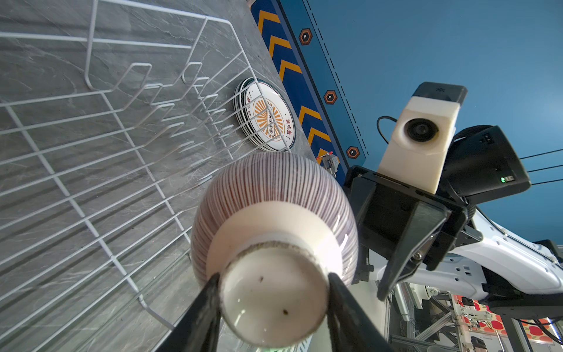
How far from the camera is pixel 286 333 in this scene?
0.093 m

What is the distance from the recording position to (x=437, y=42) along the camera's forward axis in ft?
1.630

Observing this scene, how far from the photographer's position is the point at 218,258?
0.321 ft

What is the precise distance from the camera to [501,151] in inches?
7.31

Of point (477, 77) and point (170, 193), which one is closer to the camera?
point (170, 193)

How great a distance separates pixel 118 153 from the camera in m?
0.271

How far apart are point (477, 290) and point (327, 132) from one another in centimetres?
52.6

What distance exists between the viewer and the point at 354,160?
2.332 ft

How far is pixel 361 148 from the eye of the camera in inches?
26.89

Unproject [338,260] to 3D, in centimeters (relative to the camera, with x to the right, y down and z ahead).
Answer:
(3.4, 4.4, 10.5)

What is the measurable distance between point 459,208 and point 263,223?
0.172 m

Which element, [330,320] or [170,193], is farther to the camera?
[170,193]

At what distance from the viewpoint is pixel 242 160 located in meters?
0.114

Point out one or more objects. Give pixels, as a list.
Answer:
- plates (267,116)

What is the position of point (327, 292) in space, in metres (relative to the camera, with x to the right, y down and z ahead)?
(0.024, 0.050, 0.088)

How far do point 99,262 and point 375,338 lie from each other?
0.299 meters

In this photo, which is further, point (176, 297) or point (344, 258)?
point (176, 297)

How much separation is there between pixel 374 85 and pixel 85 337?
758 millimetres
